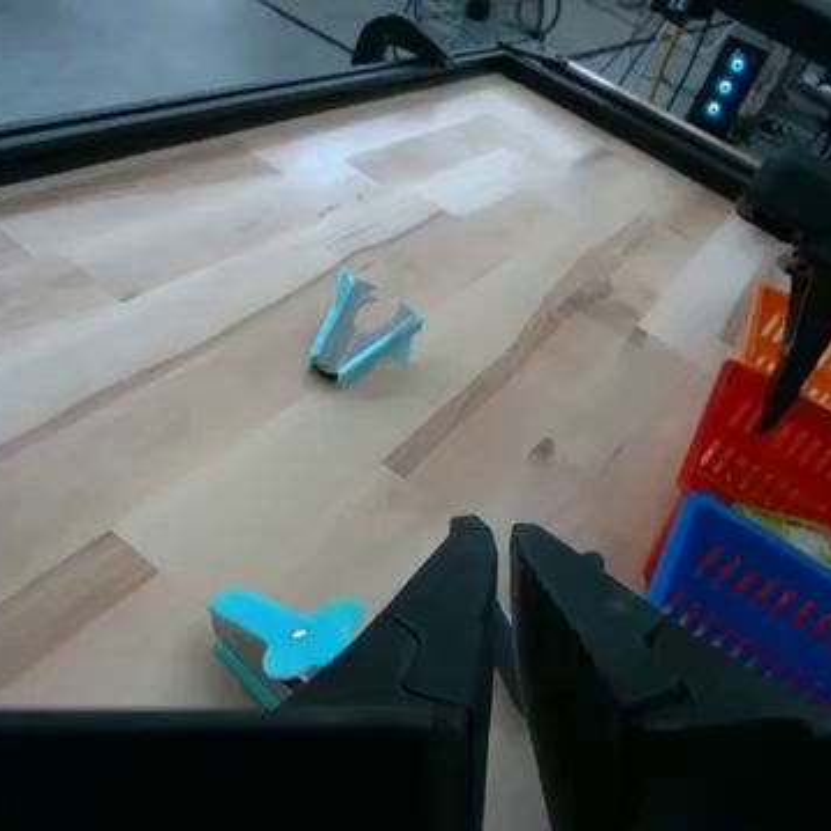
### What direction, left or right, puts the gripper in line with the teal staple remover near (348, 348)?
Left.

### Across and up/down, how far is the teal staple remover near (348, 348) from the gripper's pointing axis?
Left: 0.052 metres, down: 0.031 metres.

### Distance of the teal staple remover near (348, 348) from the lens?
0.353 metres.

